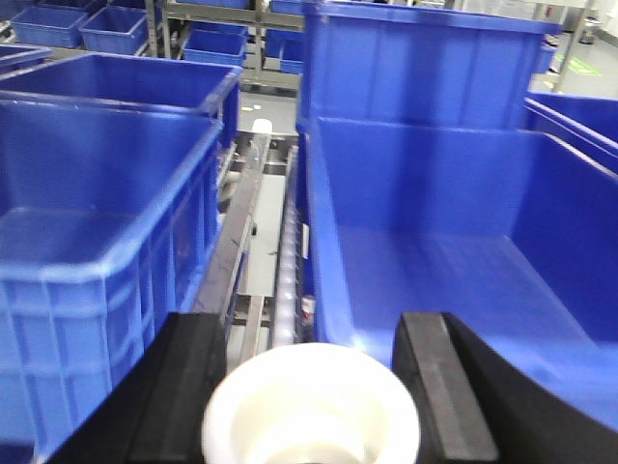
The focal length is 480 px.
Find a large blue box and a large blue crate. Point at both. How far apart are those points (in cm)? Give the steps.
Large blue box: at (389, 63), depth ≈ 68.3 cm
Large blue crate: at (108, 193), depth ≈ 73.5 cm
Offset in the image plane ≈ 45.7 cm
Depth offset = 73.5 - 68.3 = 5.2 cm
Distance = √(offset in the image plane² + depth offset²) = √(45.7² + 5.2²) = 46.0 cm
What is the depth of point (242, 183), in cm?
88.9
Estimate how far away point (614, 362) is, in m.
0.260
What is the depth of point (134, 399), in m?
0.085
